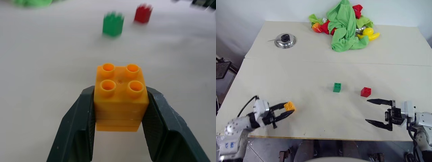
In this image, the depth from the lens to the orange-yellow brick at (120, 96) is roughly 77 millimetres.
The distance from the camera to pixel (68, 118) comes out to 64 millimetres.
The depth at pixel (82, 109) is 67 millimetres.
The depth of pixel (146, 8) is 332 millimetres.
